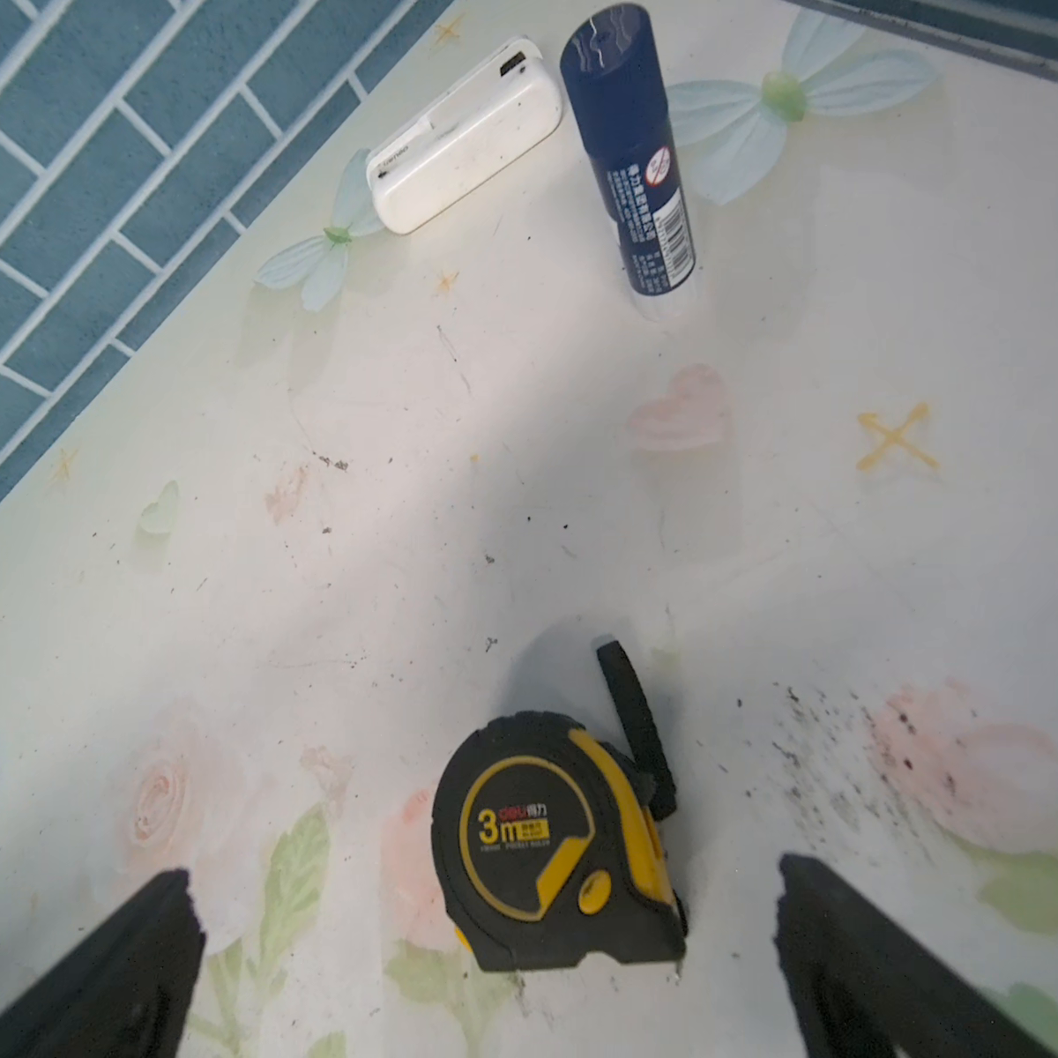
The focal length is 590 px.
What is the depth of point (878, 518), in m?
0.180
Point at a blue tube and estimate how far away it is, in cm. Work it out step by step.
Position in the image: (629, 157)
Edge pixels: (591, 161), (673, 143)
Apparent size = √((673 - 591)² + (161 - 143)²) = 84 px
Physical size ≈ 2.5 cm
Distance = focal length · physical size / apparent size = 590 · 2.5 / 84 = 17.6 cm
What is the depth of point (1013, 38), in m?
0.256
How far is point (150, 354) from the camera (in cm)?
43.0
